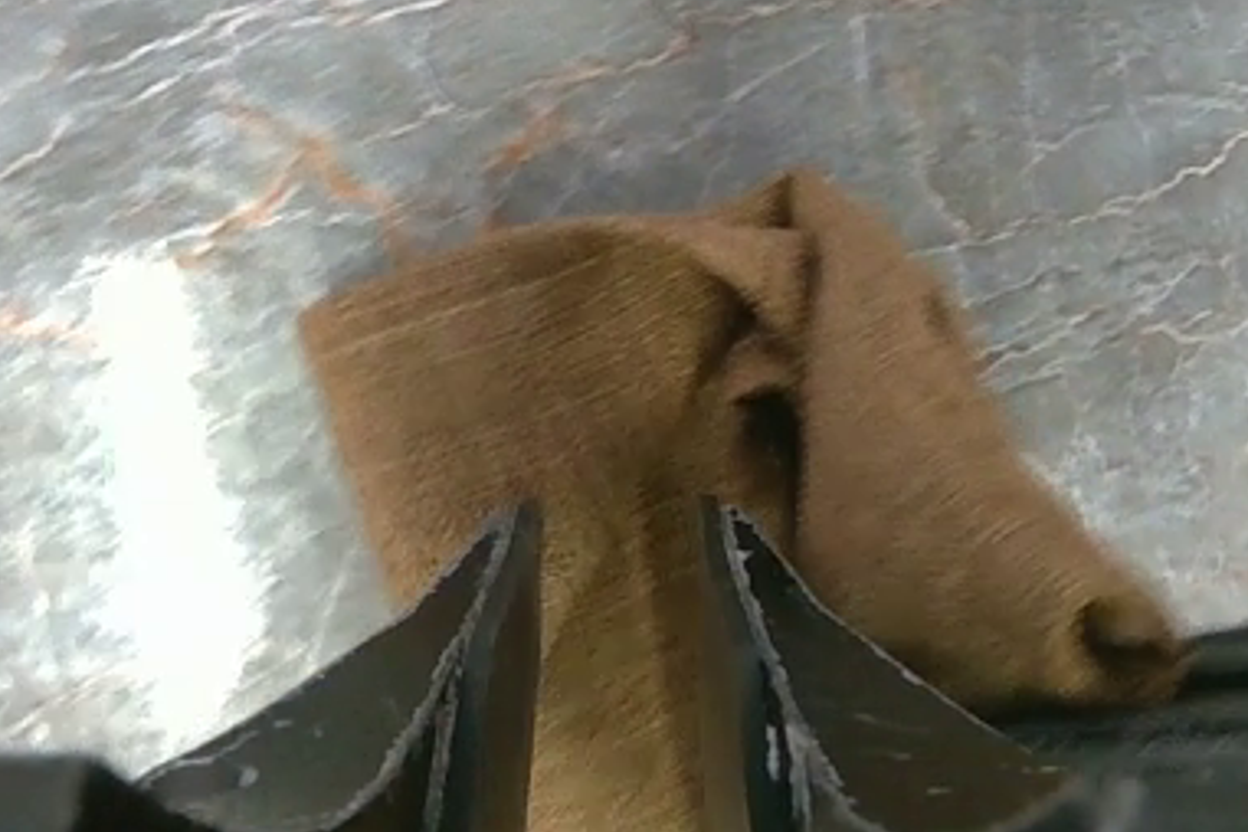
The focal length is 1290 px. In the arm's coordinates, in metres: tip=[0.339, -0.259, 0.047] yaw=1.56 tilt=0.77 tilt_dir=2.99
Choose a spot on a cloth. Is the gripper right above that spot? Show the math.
Cloth: pixel (755, 355)
Going straight down, the gripper lands at: (603, 514)
Error right in the picture ~ 0.018 m
Error up in the picture ~ 0.021 m
Picture right, in the arm's axes = (cos(yaw), sin(yaw)) = (cos(1.56), sin(1.56)) = (0.011, 1.000)
Picture up, in the arm's axes = (-sin(yaw), cos(yaw)) = (-1.000, 0.011)
Move = error right * picture right + error up * picture up = 0.018 * (0.011, 1.000) + 0.021 * (-1.000, 0.011) = (-0.021, 0.018) m
Target = tip + move = (0.339, -0.259) + (-0.021, 0.018) = (0.318, -0.241) m
Length of the move = sqrt((-0.021)**2 + 0.018**2) = 0.028 m
Lined up (within 0.02 m)? 0.028 >= 0.02, so no
